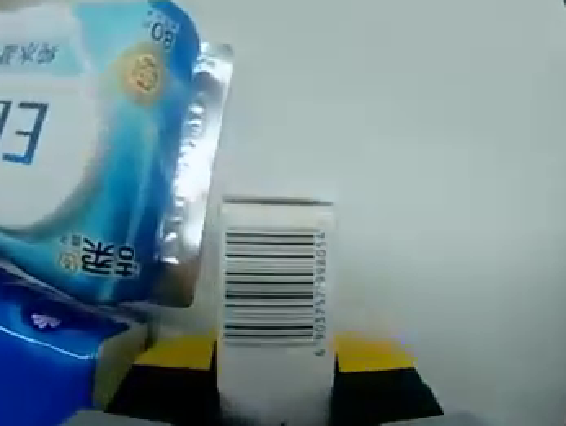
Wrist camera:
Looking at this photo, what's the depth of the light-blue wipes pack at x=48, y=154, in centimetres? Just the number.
6.7
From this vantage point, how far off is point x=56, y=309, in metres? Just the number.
0.085
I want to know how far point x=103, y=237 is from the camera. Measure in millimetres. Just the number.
77
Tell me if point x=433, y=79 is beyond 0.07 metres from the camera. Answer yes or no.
yes
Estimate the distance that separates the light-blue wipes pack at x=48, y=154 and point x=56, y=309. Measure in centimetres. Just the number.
4.9
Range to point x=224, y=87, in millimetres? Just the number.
138
